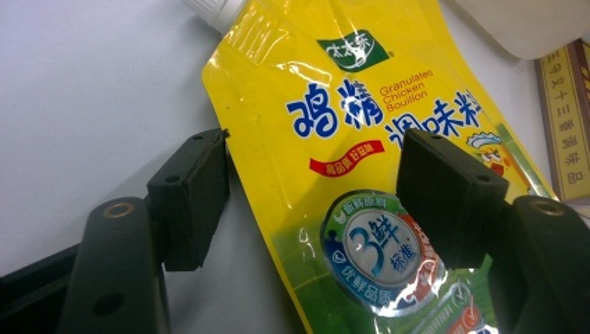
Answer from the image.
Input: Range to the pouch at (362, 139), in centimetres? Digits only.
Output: 12.0
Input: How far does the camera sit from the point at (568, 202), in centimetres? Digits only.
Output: 16.6
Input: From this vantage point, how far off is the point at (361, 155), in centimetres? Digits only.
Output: 11.7
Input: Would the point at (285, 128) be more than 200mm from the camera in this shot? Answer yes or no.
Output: no
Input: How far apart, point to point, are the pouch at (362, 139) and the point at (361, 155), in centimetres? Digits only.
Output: 0.7
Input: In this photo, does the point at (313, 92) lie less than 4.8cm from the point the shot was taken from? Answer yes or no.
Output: no
